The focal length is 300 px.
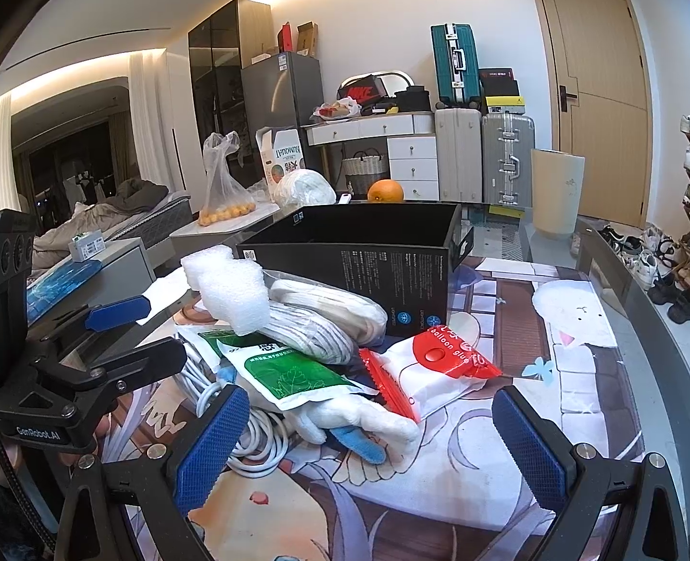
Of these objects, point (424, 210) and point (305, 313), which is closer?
point (305, 313)

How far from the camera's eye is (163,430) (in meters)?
0.161

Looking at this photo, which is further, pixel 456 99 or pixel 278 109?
pixel 278 109

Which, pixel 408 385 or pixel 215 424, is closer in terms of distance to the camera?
pixel 215 424

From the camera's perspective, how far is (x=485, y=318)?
0.219m

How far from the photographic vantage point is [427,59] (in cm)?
179.1

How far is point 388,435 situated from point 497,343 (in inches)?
4.75

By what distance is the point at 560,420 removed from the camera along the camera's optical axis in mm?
122

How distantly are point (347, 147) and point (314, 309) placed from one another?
249.3 cm

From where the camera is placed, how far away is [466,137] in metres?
1.612

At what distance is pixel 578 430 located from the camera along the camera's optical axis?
4.38 inches

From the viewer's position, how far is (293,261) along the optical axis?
225 millimetres

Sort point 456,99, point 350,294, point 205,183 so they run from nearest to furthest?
point 350,294
point 456,99
point 205,183

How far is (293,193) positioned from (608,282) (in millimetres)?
540

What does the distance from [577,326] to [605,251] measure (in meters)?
0.229

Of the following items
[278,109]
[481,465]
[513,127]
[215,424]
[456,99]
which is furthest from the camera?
[278,109]

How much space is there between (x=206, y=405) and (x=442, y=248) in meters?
0.172

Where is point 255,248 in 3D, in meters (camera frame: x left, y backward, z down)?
(0.075, -0.237, -0.027)

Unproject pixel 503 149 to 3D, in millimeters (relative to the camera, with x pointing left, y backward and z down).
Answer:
(-958, -1516, -844)

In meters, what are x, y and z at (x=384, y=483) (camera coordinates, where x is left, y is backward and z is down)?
(-0.018, -0.118, 0.099)

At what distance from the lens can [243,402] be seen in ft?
0.335

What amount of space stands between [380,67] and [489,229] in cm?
232.9

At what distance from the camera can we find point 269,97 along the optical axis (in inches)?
79.57
